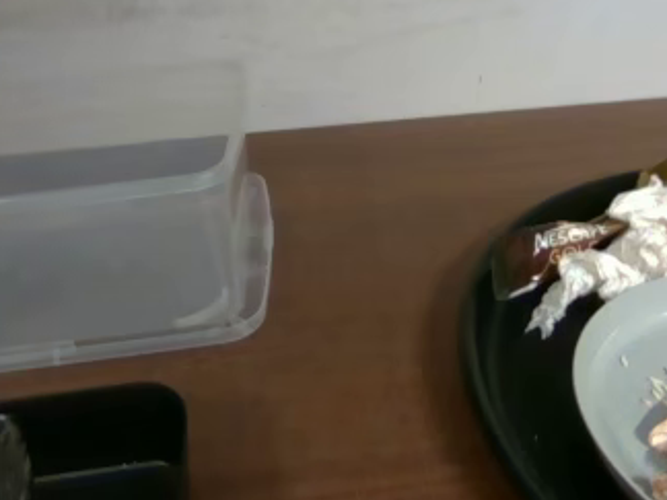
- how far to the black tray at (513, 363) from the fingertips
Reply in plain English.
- approx 26 centimetres
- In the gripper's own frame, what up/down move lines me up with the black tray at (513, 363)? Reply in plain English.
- You'd move 15 centimetres down.
